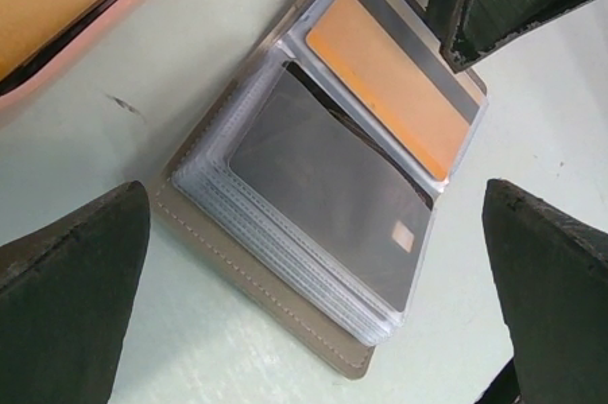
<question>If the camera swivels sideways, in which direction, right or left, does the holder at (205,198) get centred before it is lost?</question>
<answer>Left.</answer>
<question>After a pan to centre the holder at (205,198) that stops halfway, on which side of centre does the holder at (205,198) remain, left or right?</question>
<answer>Left.</answer>
